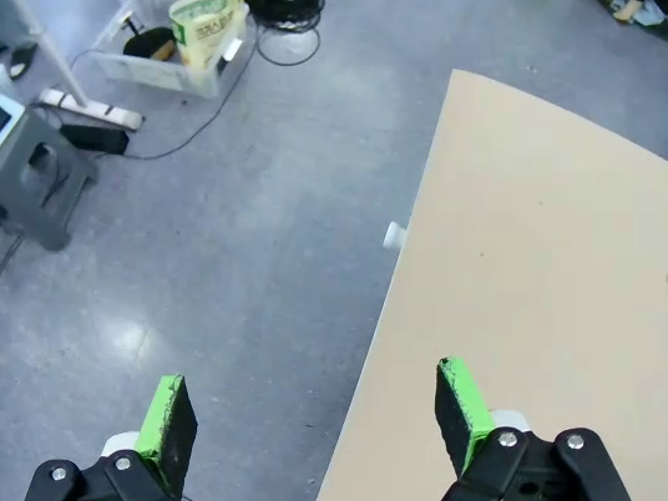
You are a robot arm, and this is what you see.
depth of pixel column 221, row 143:
1.55 metres
camera range to pixel column 368, row 209:
1.47 metres
pixel column 464, row 131 or pixel column 203, row 34 farther away:
pixel column 203, row 34
estimated 3D distance, pixel column 359, row 42 to pixel column 221, row 143:
0.71 metres
pixel column 313, row 170 behind pixel column 251, row 423 (depth):
0.27 metres
pixel column 313, row 170 / pixel column 251, row 423 distance:
0.85 metres
